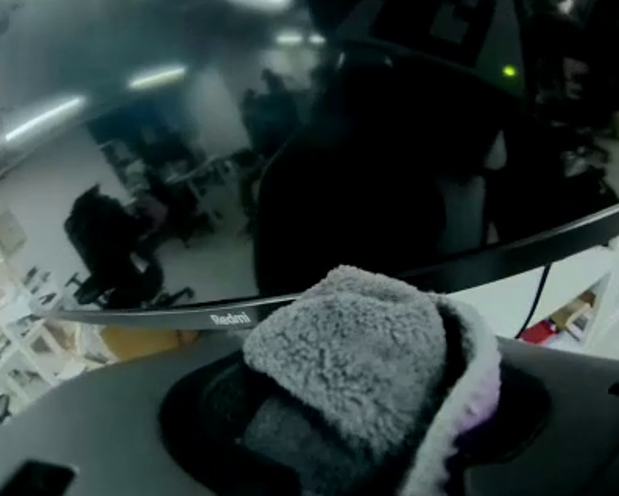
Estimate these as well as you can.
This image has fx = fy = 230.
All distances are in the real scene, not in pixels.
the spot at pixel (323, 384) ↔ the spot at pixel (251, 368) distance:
2.9 cm.
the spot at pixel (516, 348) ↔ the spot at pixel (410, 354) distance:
4.3 cm.
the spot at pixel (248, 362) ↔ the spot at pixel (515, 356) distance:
9.7 cm.
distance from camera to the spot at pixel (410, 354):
7.3 cm.
